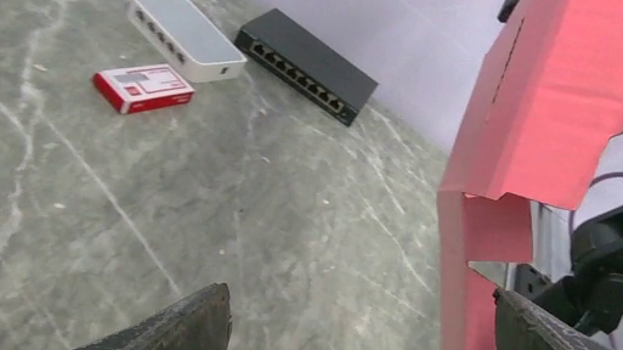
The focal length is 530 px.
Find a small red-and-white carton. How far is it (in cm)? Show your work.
Pixel: (149, 88)
Edges: (102, 93), (187, 83)
Size in the image = sqrt((187 - 102)^2 + (93 - 83)^2) = 86 px
Actual size: about 7.2 cm
Distance from the camera = focal length * actual size / size in the image = 530 * 7.2 / 86 = 44.4 cm
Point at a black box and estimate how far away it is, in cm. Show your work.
Pixel: (275, 41)
Edges: (248, 22), (364, 104)
Size in the image = sqrt((364 - 248)^2 + (104 - 22)^2) = 142 px
Actual size: about 15.8 cm
Distance from the camera = focal length * actual size / size in the image = 530 * 15.8 / 142 = 59.0 cm
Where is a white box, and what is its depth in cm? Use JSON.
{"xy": [177, 29], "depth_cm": 50.2}
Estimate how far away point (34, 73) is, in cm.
39.4
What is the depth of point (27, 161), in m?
0.342
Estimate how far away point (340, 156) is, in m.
0.563
